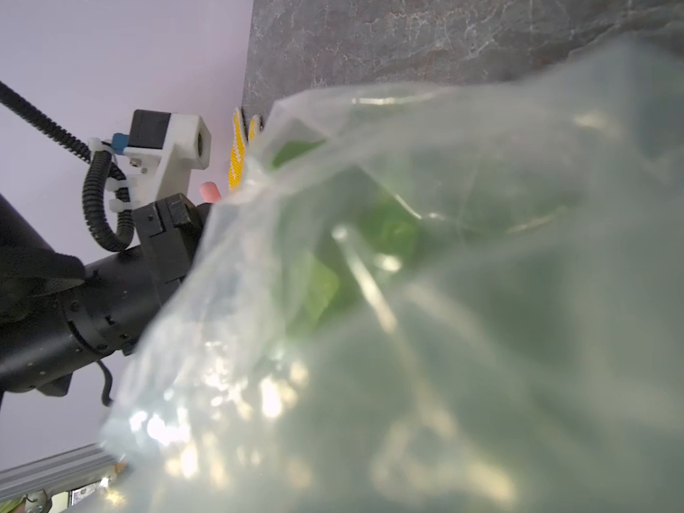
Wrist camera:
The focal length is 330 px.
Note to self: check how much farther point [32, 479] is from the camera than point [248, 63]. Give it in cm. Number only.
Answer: 21.0
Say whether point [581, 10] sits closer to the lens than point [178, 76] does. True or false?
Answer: true
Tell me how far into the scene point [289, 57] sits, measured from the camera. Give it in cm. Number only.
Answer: 32.2
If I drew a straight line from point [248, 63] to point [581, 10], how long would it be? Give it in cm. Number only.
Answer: 38.5
